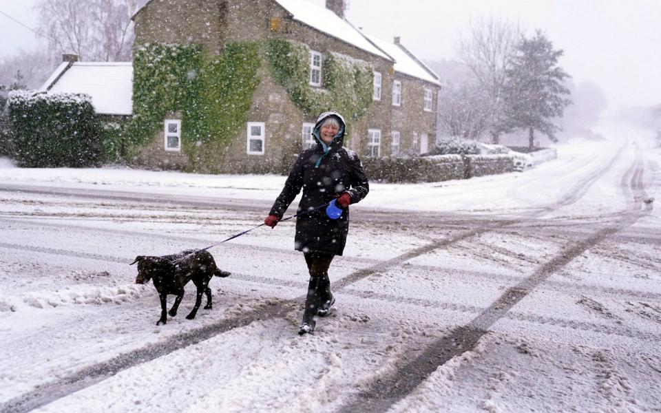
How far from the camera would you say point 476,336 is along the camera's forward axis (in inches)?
173

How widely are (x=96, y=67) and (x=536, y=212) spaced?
24.1m

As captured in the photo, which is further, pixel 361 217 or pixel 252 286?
pixel 361 217

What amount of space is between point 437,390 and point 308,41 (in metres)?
20.7

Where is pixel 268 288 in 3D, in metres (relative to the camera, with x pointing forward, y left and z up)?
(5.69, 0.68, -0.89)

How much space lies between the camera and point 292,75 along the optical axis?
21.3 m

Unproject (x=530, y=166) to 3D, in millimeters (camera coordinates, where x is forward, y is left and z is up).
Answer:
(33000, -12667, 2507)

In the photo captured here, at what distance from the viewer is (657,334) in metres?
4.55

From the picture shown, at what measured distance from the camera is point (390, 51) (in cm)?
3497

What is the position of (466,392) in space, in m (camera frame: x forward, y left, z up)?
(3.38, -0.88, -1.20)

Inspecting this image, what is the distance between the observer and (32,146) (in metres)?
23.1

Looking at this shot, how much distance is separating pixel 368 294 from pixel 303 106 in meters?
17.4

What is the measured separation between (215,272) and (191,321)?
47 centimetres

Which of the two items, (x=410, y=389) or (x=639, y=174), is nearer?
(x=410, y=389)

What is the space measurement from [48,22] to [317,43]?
93.2ft

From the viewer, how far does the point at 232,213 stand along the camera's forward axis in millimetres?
11211

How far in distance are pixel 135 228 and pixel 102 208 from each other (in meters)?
2.79

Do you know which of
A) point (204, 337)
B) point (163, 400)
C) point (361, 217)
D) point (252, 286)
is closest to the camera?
point (163, 400)

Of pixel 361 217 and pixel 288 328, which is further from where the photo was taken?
pixel 361 217

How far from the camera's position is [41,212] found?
1047cm

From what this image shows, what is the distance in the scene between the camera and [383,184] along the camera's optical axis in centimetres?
1903

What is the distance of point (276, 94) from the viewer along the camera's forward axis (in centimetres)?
2141

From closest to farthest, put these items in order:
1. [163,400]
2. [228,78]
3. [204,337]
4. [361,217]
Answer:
[163,400] < [204,337] < [361,217] < [228,78]
